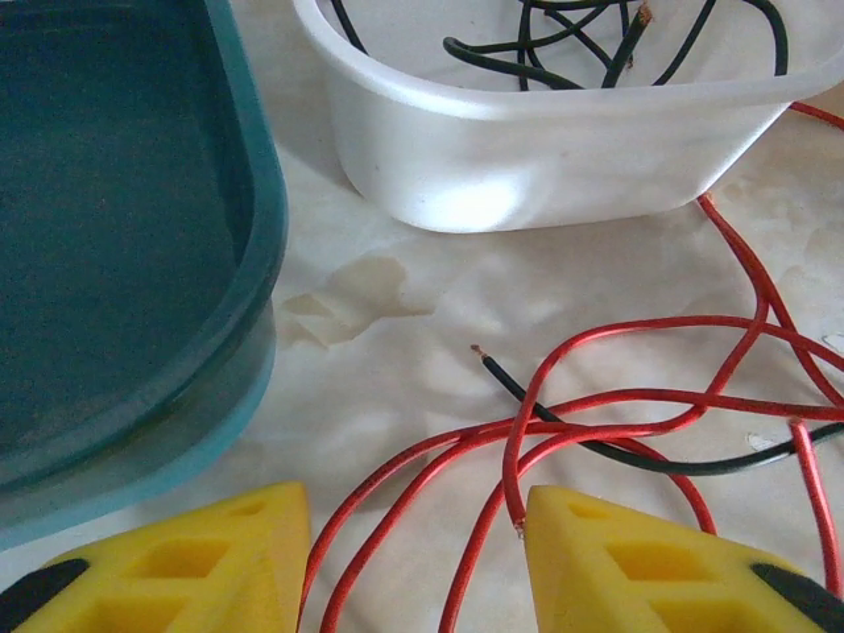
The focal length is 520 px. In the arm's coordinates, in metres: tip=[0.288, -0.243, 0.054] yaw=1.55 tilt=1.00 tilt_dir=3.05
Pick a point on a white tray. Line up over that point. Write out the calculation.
White tray: pixel (528, 158)
Where the gripper would land: (397, 543)
Offset right in the image ≈ 0.028 m
Offset up in the image ≈ 0.088 m
Image right, in the arm's axes = (cos(yaw), sin(yaw)) = (cos(1.55), sin(1.55)) = (0.021, 1.000)
Image up, in the arm's axes = (-sin(yaw), cos(yaw)) = (-1.000, 0.021)
Move = offset right · image right + offset up · image up = 0.028 · (0.021, 1.000) + 0.088 · (-1.000, 0.021) = (-0.087, 0.030) m
Target = tip + move = (0.288, -0.243) + (-0.087, 0.030) = (0.201, -0.213) m
Length of the move = √((-0.087)² + 0.030²) = 0.092 m
Lined up before moving (within 0.02 m)? 0.092 ≥ 0.02, so no
